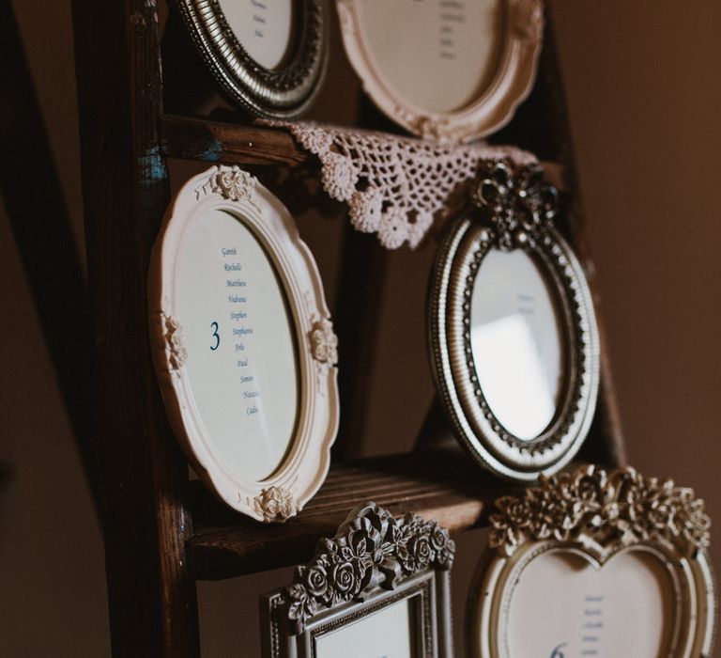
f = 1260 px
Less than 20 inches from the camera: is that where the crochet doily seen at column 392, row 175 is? nope
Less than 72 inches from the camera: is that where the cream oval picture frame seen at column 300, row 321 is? yep
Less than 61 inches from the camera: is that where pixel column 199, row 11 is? yep
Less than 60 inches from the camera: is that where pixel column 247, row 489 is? yep
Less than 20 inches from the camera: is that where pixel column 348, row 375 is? nope
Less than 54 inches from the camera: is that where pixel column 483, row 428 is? yep
